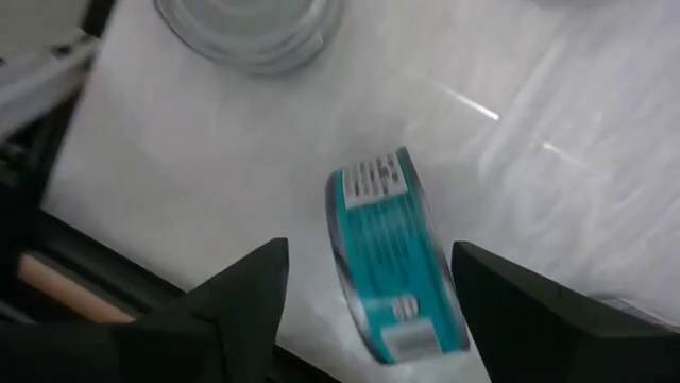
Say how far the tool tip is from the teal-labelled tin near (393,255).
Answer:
roughly 0.7 cm
